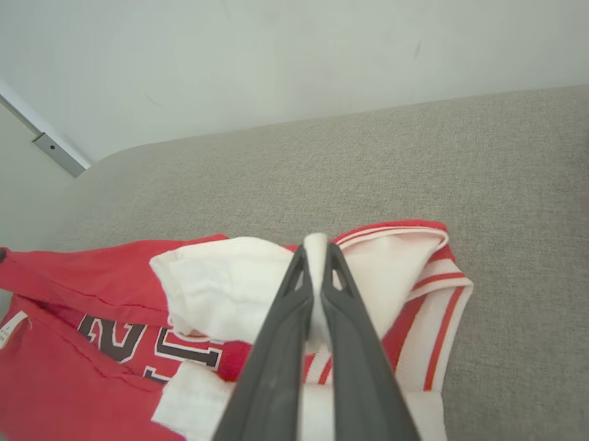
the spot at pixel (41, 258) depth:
11.3 inches
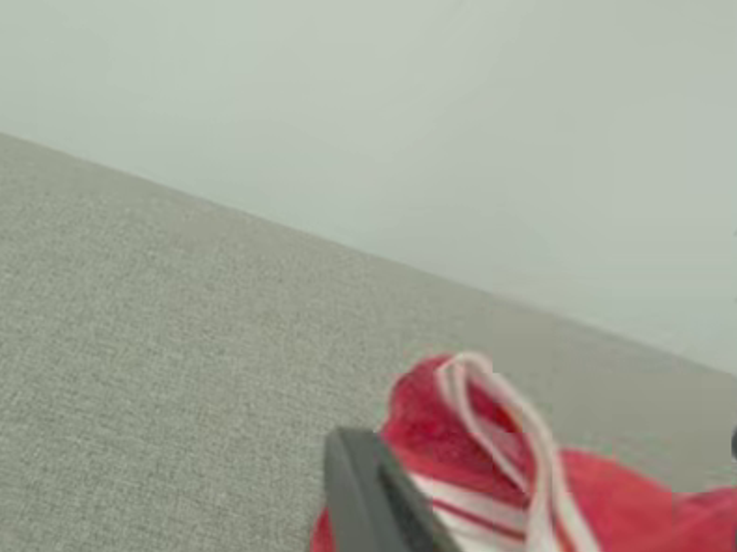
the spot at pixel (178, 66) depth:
23.5 inches
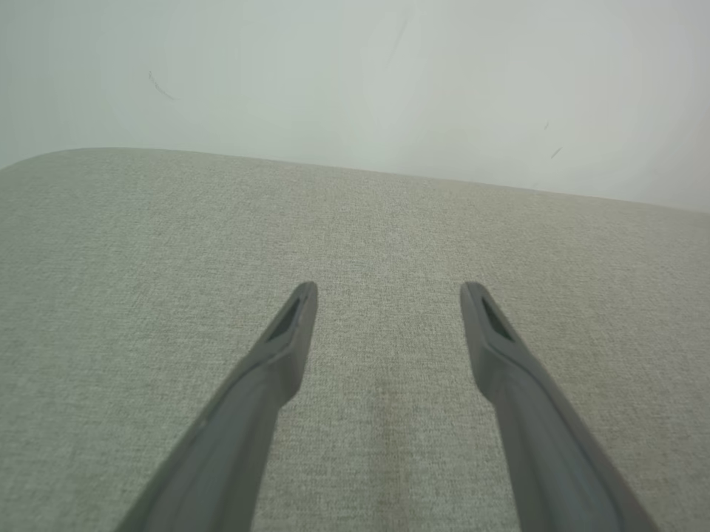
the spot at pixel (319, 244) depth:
9.5 inches
